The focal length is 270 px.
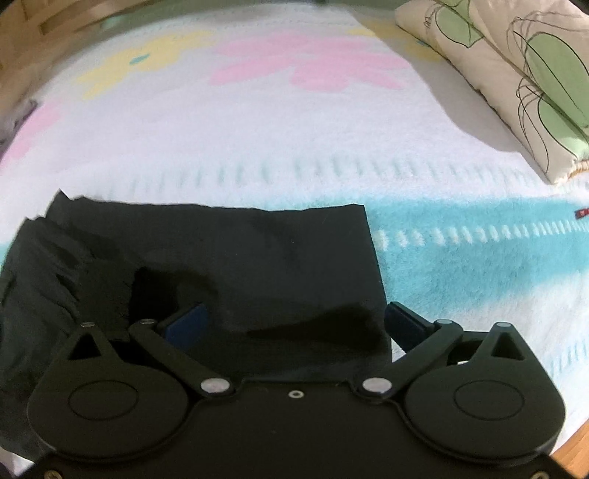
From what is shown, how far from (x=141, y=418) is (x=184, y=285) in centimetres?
16.7

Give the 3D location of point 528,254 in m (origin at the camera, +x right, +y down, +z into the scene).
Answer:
(0.247, 0.017, 0.220)

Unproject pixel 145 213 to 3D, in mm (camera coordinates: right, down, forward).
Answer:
(-133, -22, 220)

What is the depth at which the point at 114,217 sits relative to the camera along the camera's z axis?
0.212 m

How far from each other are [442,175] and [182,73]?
43.0 cm

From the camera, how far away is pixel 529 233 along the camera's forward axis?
234mm

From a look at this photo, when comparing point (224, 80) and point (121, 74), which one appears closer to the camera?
point (224, 80)

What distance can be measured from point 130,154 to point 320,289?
27.5 cm

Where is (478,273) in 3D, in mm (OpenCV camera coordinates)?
(163, 32, 210)

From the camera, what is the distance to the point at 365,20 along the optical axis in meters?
0.547

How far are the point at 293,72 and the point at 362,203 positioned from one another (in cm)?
26.3

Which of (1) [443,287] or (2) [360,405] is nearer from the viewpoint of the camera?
(2) [360,405]

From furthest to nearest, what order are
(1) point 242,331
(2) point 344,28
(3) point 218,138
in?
(2) point 344,28
(3) point 218,138
(1) point 242,331

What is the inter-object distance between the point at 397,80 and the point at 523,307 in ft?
1.211

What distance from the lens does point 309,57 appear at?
1.325 feet

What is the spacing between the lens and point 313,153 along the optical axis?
27.8 centimetres

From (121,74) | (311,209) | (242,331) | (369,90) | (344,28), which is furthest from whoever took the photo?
(344,28)

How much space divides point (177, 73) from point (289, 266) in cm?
41.0

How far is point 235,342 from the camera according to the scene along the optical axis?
7.09 inches

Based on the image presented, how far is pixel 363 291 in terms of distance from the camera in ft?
0.641

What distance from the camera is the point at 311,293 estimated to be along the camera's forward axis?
0.197 metres

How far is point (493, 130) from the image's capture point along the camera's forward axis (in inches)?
12.74

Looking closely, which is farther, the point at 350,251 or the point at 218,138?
the point at 218,138
